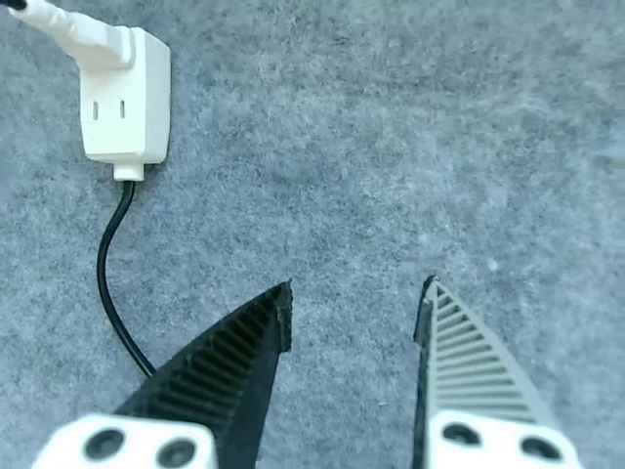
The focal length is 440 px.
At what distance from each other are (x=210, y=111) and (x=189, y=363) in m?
0.115

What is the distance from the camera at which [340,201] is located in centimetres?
16.4

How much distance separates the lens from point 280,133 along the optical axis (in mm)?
171

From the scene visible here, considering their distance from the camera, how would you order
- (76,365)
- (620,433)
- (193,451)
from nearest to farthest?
(193,451)
(620,433)
(76,365)

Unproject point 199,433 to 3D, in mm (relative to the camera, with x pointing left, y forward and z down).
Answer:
(19, 76, 34)

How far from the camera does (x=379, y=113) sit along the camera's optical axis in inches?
6.29

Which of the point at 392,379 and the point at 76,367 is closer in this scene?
the point at 392,379

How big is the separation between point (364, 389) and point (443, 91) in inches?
4.33

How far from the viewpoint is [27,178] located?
0.679 ft

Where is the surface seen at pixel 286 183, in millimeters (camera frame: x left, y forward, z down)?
(10, 170, -20)

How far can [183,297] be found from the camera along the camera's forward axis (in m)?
0.184

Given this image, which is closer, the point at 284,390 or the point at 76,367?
the point at 284,390

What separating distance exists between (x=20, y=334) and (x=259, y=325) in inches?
6.33

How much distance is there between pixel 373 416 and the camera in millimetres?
162

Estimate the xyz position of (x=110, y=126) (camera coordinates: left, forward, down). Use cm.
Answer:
(7.7, 16.9, -4.2)

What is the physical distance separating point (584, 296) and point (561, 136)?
52 mm

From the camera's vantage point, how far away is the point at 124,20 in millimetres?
189

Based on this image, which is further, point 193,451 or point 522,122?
point 522,122

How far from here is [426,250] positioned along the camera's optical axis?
156 mm

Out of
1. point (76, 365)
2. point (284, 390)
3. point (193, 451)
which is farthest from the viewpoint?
point (76, 365)

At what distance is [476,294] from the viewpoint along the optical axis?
151mm

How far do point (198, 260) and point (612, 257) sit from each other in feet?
0.484

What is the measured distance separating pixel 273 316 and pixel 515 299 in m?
0.083
